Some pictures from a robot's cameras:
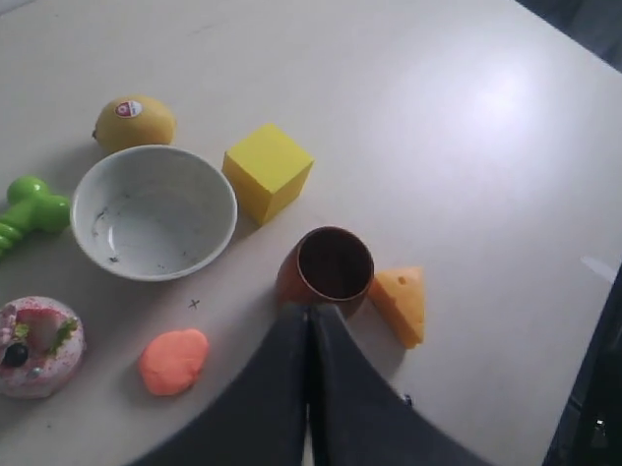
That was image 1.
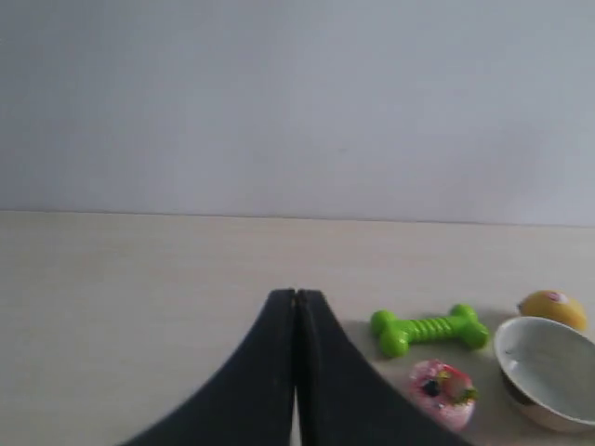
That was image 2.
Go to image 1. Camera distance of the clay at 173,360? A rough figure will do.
0.38 m
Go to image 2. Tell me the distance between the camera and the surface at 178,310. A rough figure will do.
0.55 m
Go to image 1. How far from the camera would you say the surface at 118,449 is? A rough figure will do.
0.36 m
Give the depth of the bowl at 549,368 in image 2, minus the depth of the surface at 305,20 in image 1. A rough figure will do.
-0.13 m
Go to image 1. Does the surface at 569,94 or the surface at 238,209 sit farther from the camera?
the surface at 569,94
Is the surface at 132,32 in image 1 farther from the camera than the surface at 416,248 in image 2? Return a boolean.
false
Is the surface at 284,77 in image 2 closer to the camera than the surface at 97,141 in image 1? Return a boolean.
false
